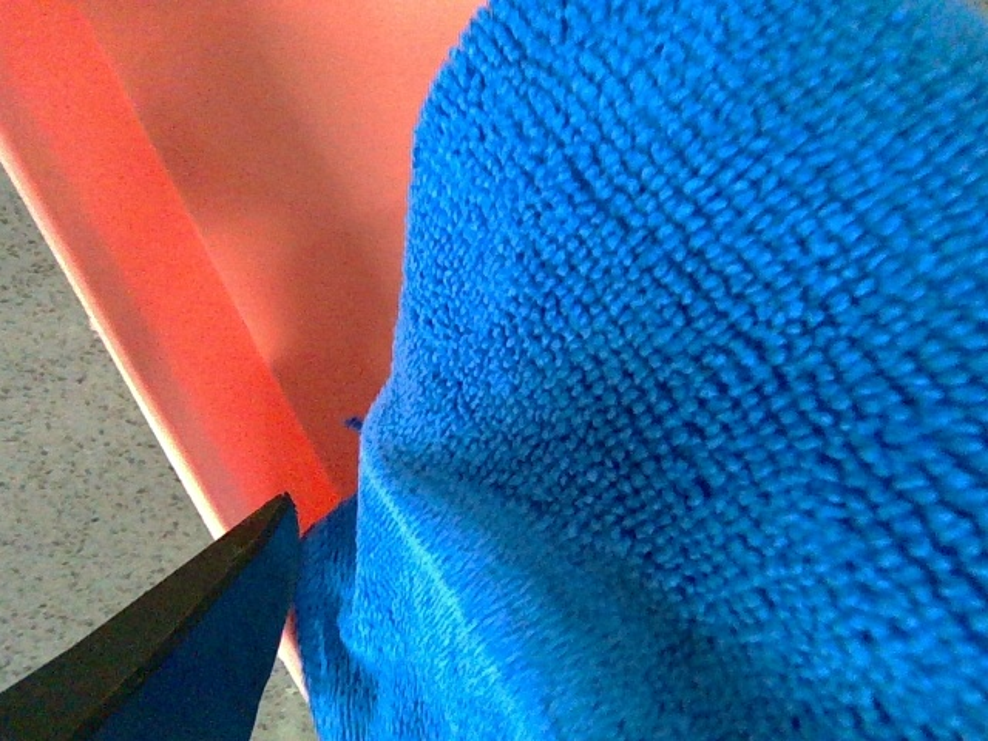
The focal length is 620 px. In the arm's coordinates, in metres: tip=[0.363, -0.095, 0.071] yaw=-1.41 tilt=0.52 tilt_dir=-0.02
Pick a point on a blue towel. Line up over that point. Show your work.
Blue towel: at (695, 355)
Where the gripper would land: (542, 515)
Offset right in the image ≈ 0.009 m
Offset up in the image ≈ 0.026 m
Image right, in the arm's axes = (cos(yaw), sin(yaw)) = (cos(-1.41), sin(-1.41)) = (0.160, -0.987)
Image up, in the arm's axes = (-sin(yaw), cos(yaw)) = (0.987, 0.160)
Move = offset right × image right + offset up × image up = 0.009 × (0.160, -0.987) + 0.026 × (0.987, 0.160) = (0.027, -0.005) m
Target = tip + move = (0.363, -0.095) + (0.027, -0.005) = (0.390, -0.100) m
Distance to move = √(0.027² + (-0.005)²) = 0.027 m
Lined up before moving (within 0.02 m)? 0.027 ≥ 0.02, so no
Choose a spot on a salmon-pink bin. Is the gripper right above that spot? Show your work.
Salmon-pink bin: at (201, 233)
Where the gripper would land: (542, 515)
Offset right in the image ≈ -0.111 m
Offset up in the image ≈ 0.077 m
Image right, in the arm's axes = (cos(yaw), sin(yaw)) = (cos(-1.41), sin(-1.41)) = (0.160, -0.987)
Image up, in the arm's axes = (-sin(yaw), cos(yaw)) = (0.987, 0.160)
Move = offset right × image right + offset up × image up = -0.111 × (0.160, -0.987) + 0.077 × (0.987, 0.160) = (0.058, 0.122) m
Target = tip + move = (0.363, -0.095) + (0.058, 0.122) = (0.421, 0.027) m
Distance to move = √(0.058² + 0.122²) = 0.135 m
Lined up (within 0.02 m)? 0.135 ≥ 0.02, so no
